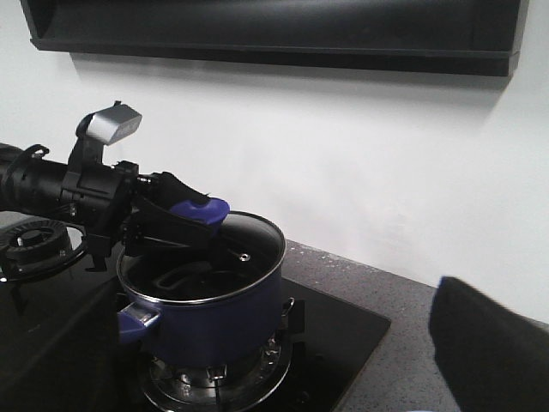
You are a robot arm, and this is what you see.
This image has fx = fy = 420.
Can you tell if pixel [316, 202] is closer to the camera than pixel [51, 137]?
Yes
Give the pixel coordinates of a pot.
[210, 313]
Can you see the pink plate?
No
